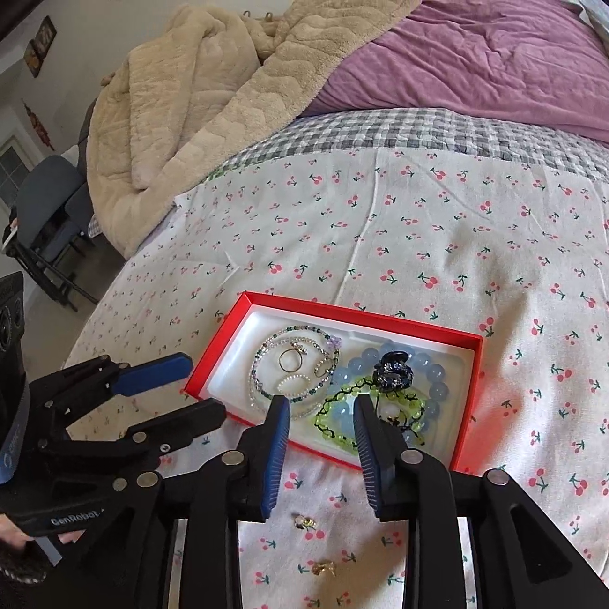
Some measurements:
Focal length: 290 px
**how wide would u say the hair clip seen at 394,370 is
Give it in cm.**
2.3 centimetres

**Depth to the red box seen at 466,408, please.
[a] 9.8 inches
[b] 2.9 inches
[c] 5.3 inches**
c

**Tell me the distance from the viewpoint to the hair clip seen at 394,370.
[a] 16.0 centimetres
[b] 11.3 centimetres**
a

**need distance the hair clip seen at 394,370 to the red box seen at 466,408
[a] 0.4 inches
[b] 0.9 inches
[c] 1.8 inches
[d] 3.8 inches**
c

